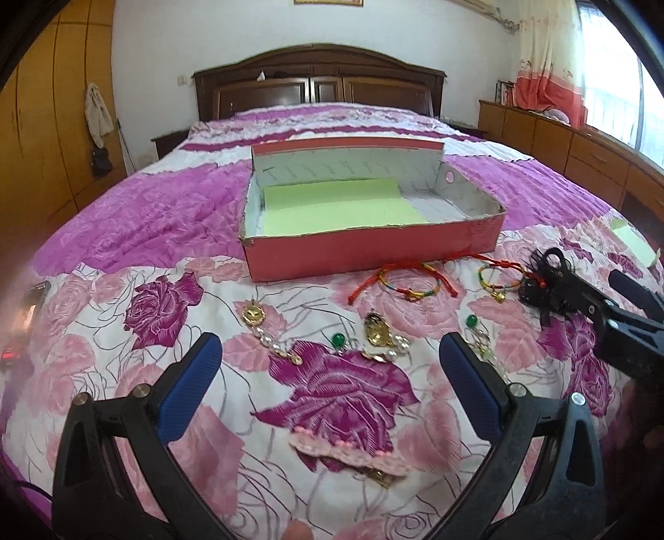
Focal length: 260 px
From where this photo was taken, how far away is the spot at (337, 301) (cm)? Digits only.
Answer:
20.2
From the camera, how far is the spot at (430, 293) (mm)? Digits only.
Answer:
205
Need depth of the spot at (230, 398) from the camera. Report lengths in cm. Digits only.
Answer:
13.0
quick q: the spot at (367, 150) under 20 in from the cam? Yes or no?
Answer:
yes
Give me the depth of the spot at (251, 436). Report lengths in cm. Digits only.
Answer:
11.2
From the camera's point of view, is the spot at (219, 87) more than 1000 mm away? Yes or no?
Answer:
yes
